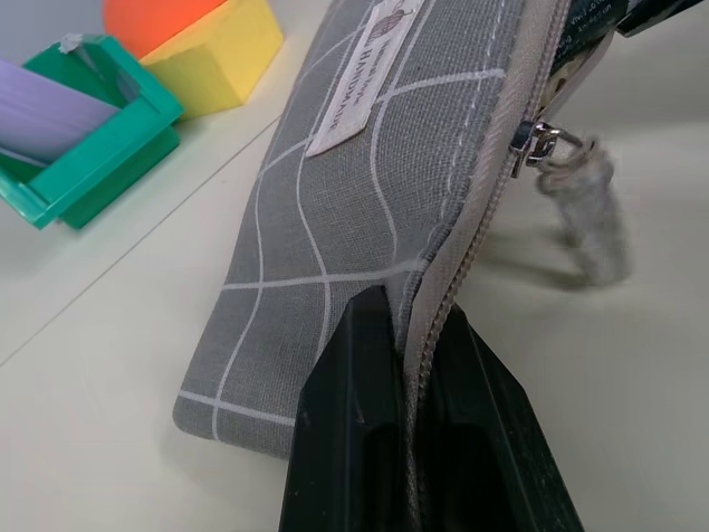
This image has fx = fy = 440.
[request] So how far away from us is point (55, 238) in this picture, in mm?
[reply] 328
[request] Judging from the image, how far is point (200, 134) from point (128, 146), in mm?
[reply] 61
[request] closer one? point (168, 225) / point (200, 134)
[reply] point (168, 225)
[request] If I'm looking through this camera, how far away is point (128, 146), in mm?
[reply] 295
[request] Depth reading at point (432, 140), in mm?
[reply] 89
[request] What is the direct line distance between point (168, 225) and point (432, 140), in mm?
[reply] 236
